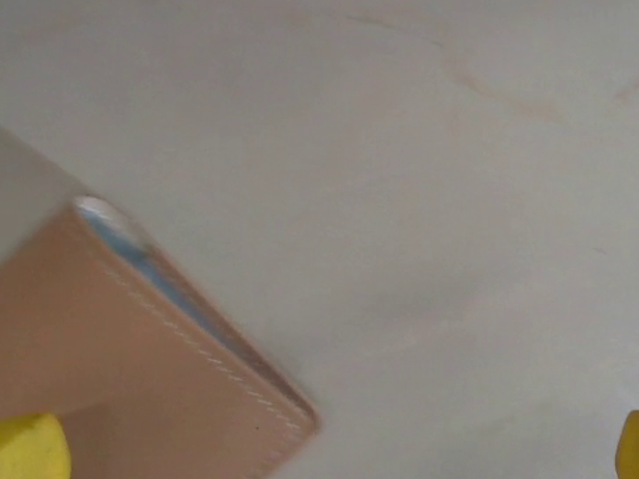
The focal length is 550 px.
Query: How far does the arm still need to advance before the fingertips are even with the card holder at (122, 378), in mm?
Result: 17 millimeters.
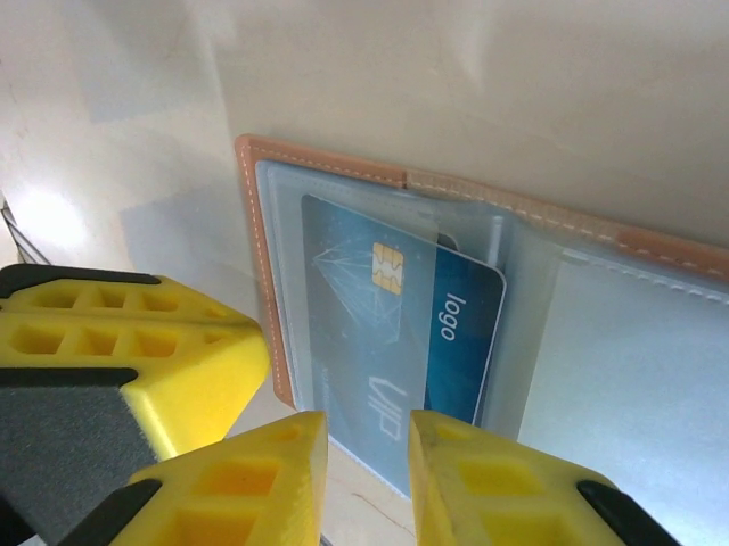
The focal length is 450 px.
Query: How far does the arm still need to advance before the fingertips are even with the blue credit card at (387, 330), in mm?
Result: 21 millimeters.
